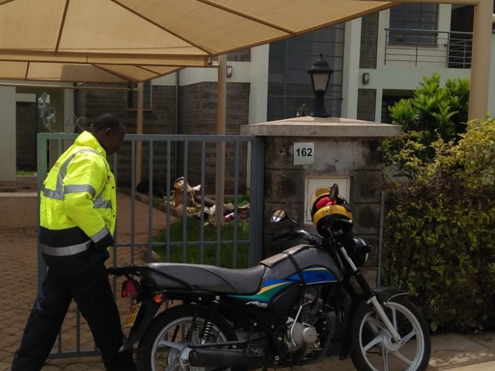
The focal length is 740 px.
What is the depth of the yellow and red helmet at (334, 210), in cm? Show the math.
Opposite edges: (334, 184), (333, 235)
Actual size ≈ 32.8 cm
Apparent size = sqrt((334 - 333)^2 + (235 - 184)^2) = 51 px
Distance = focal length * actual size / apparent size = 740 * 32.8 / 51 = 475.9 cm
